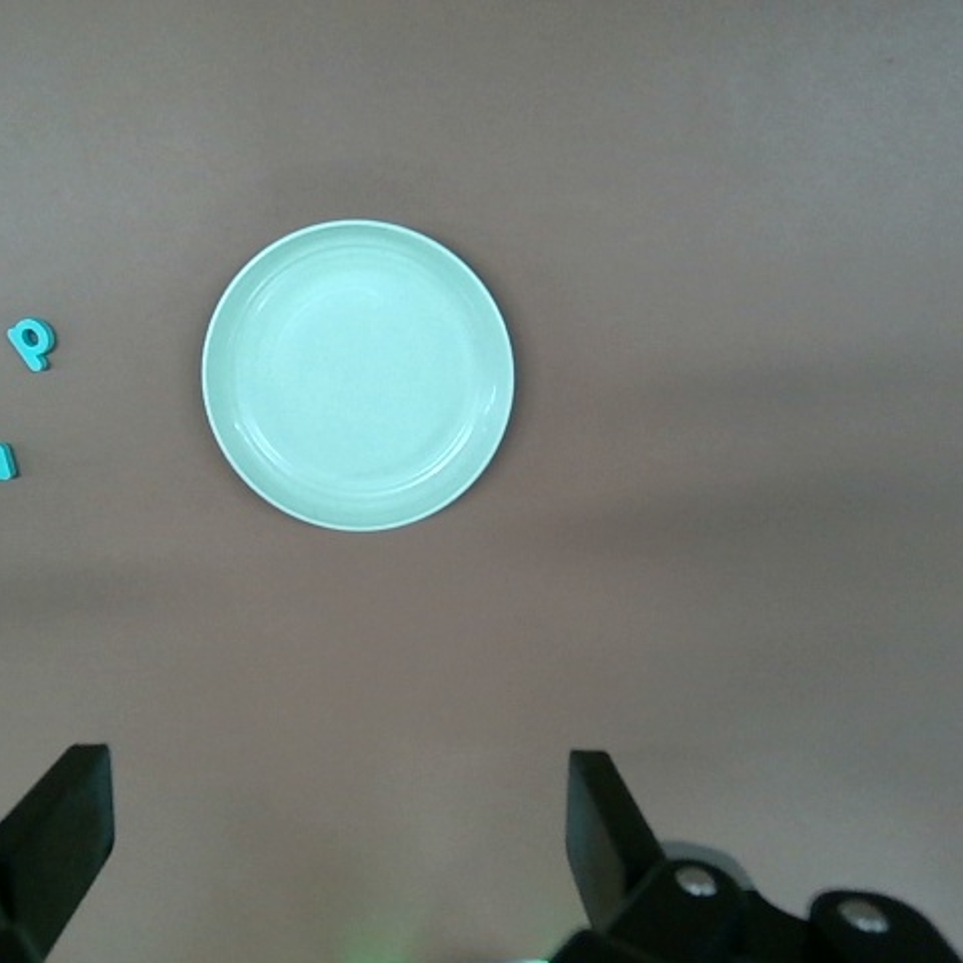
range to the blue plate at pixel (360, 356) from gripper tips: 37 centimeters
